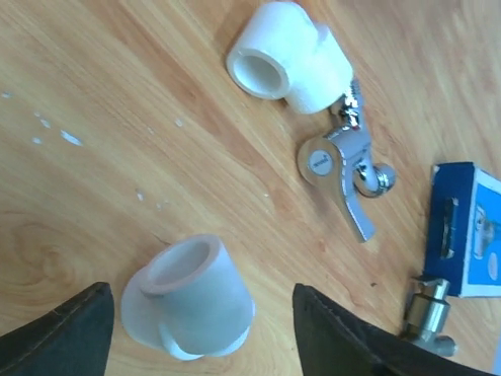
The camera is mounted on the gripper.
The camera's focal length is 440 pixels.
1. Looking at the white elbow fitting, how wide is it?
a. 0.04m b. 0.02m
a
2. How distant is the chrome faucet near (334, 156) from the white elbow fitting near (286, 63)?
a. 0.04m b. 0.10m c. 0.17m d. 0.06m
d
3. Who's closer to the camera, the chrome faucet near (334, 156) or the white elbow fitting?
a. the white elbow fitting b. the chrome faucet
a
